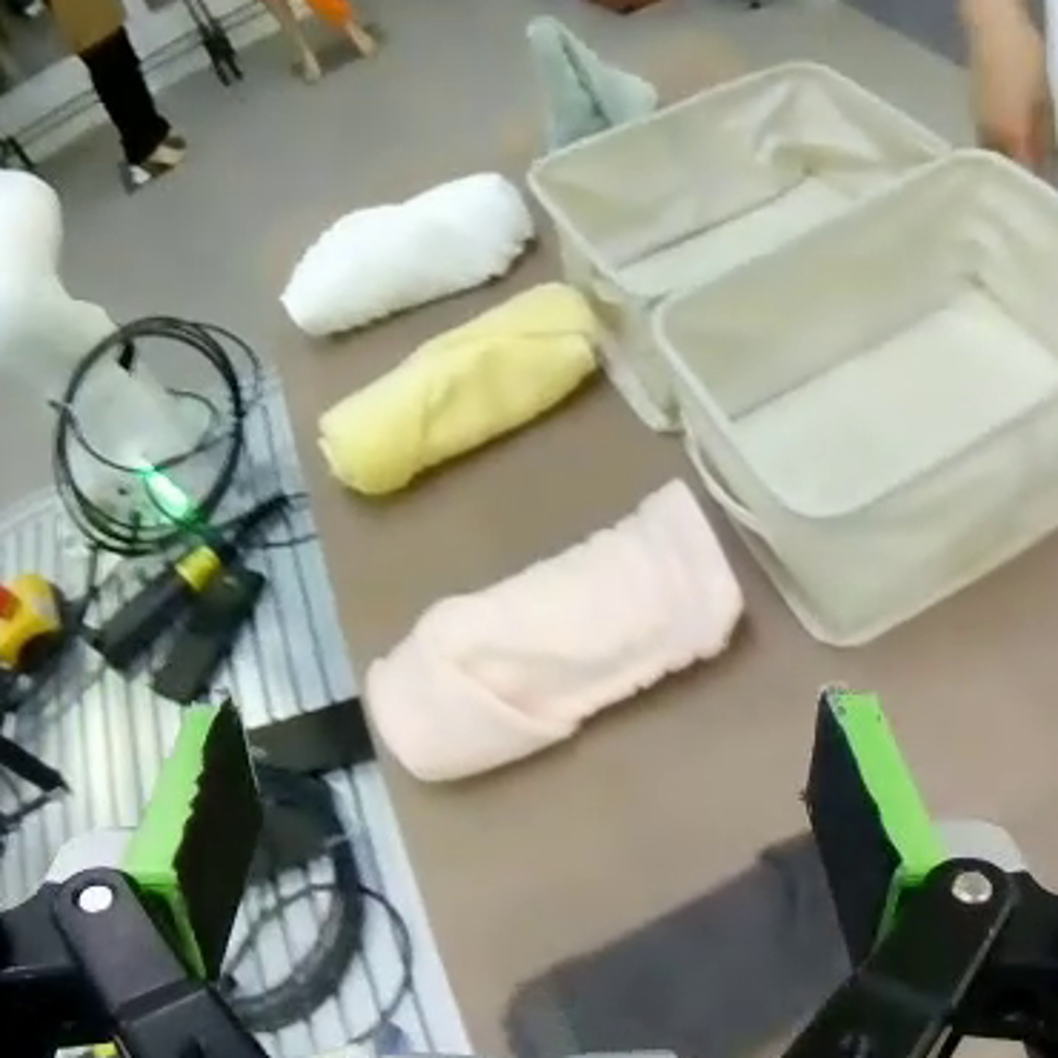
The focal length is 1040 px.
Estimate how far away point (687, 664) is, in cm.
61.1
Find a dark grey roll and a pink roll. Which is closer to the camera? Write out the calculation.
Dark grey roll: pixel (699, 967), depth ~ 44.3 cm
Pink roll: pixel (556, 636), depth ~ 59.9 cm
Compare the depths: 44.3 < 59.9
Closer to the camera: dark grey roll
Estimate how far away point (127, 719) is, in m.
0.93
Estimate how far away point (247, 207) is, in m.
3.14
